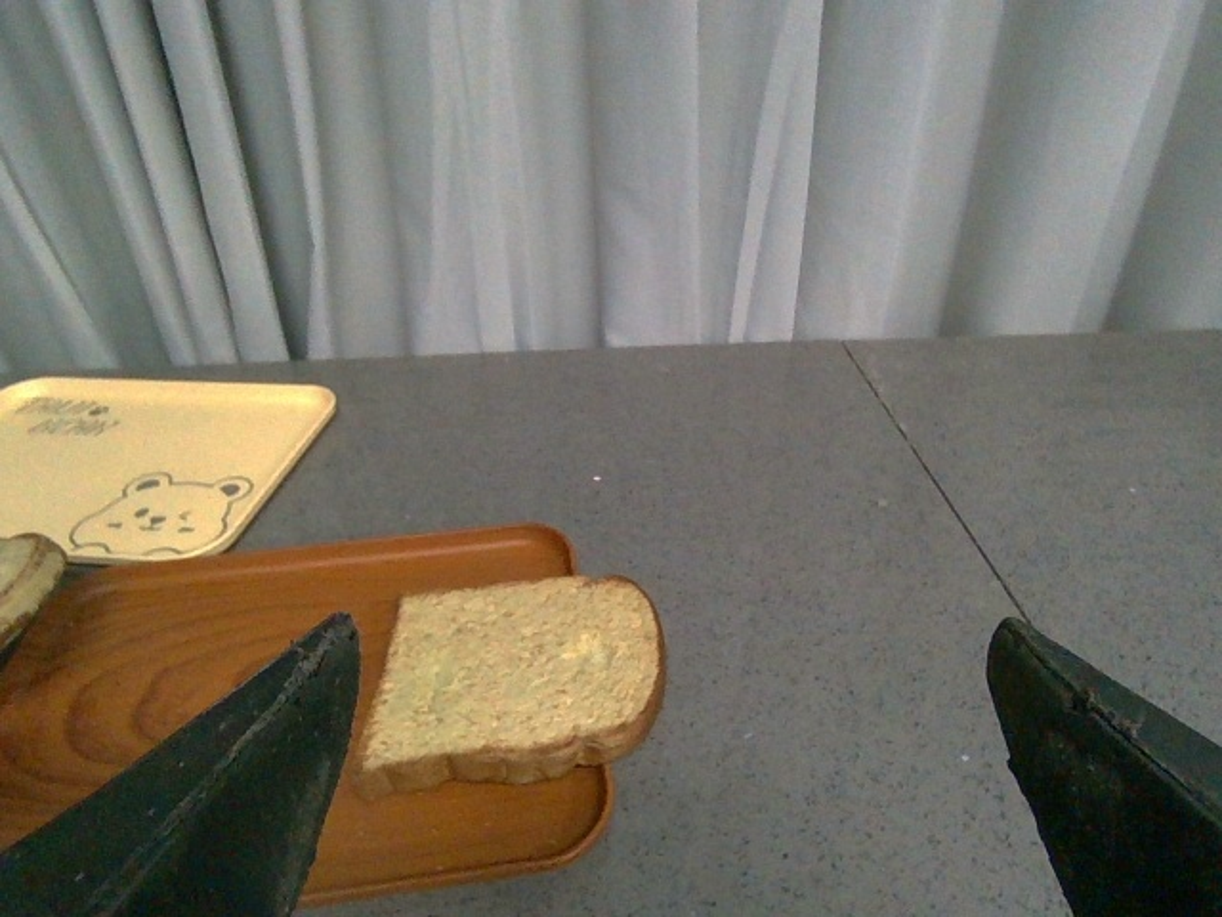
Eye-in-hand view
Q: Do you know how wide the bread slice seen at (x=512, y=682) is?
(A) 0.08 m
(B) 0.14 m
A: B
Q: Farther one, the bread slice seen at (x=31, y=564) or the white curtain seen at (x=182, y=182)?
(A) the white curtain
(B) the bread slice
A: A
